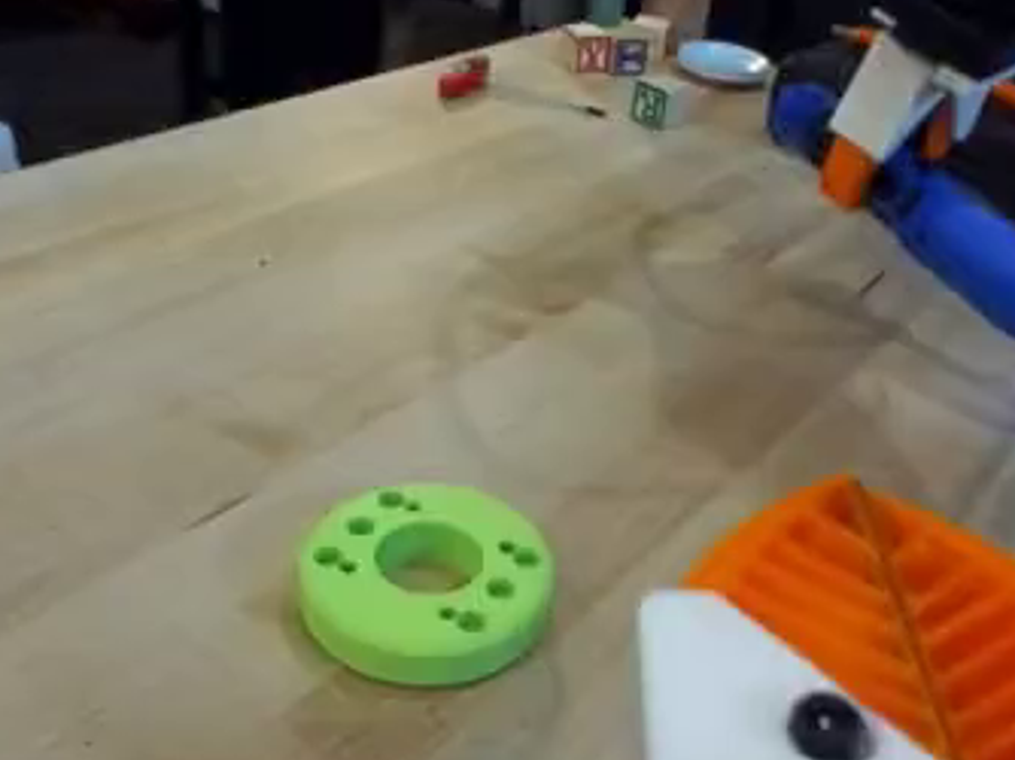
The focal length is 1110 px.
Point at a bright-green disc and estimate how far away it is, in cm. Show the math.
Location: (420, 560)
Edges: (299, 585), (551, 585)
Size in the image = 551 - 299 = 252 px
Real size ~ 8.5 cm
Depth = focal length * real size / size in the image = 1110 * 8.5 / 252 = 37.4 cm
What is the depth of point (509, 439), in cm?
48.5
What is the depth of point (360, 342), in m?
0.532
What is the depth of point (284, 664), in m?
0.365
